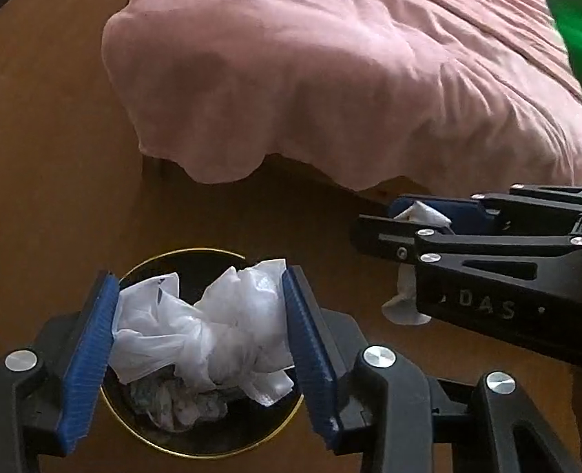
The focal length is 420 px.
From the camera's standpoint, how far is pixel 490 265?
0.390 ft

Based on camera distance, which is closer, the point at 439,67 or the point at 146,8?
the point at 146,8

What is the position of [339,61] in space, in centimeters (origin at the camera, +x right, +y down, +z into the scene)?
(5.8, -18.6, 43.1)

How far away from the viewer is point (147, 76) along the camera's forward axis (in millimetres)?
428

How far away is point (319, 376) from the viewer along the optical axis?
0.085m

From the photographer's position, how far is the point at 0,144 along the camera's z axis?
68.3 centimetres

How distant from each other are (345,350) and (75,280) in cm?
66.9

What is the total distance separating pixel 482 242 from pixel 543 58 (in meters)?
0.877

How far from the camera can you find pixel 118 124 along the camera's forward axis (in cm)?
80.2

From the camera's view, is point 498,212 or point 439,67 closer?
point 498,212

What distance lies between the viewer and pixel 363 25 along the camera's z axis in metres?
0.498

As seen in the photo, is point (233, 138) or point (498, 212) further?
point (233, 138)

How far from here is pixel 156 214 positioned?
0.748 metres

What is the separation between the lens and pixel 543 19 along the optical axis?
3.009 feet

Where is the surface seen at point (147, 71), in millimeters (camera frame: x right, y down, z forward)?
(-155, -183, 423)

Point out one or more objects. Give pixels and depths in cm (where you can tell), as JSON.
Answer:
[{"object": "crumpled white plastic wad", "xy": [204, 334]}, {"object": "wooden floor", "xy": [1, 167], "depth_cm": 66.7}, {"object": "round black bin", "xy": [253, 436], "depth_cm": 47.3}]

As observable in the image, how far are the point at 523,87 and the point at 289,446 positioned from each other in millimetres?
715

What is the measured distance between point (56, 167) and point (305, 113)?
0.523 m
